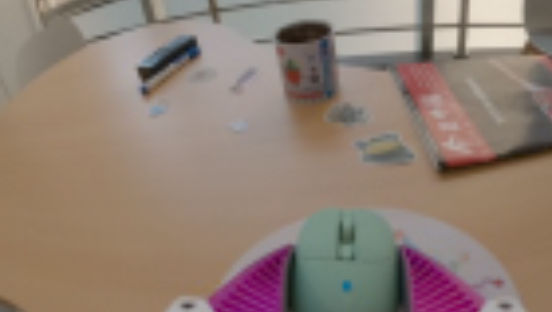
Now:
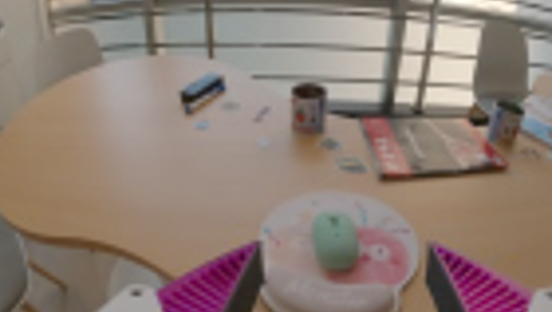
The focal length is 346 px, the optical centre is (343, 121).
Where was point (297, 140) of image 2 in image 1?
[295, 113]
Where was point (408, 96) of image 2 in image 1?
[448, 41]
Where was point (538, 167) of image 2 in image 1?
out of view
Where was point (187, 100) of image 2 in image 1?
[145, 77]
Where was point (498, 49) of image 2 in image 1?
out of view
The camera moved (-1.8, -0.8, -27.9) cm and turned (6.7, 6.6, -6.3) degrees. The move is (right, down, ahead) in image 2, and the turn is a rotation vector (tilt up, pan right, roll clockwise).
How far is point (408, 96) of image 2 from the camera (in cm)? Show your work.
In image 1: (448, 41)
Lens distortion: small
Corrected for the turn = (448, 41) rotated by (-6.7, -6.6, 6.3) degrees = (410, 94)
Disparity in x = 410 - 408 = 2 px, too small to triangulate
Estimated depth: about 222.7 cm
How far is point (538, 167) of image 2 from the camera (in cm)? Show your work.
In image 1: out of view, so can't triangulate
Estimated depth: about 66.0 cm
